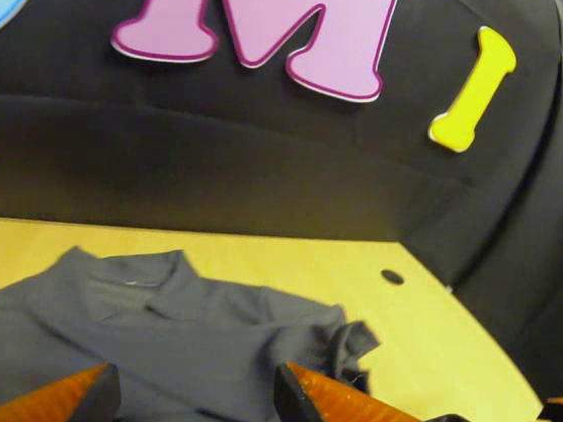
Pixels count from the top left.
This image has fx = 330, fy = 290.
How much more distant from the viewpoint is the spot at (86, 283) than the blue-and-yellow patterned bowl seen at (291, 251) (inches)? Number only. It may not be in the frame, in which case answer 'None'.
None
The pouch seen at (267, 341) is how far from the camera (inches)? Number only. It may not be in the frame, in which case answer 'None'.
None
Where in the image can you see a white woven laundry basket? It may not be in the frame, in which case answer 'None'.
None
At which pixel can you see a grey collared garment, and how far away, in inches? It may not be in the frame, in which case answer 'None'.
(170, 362), 11.5 in
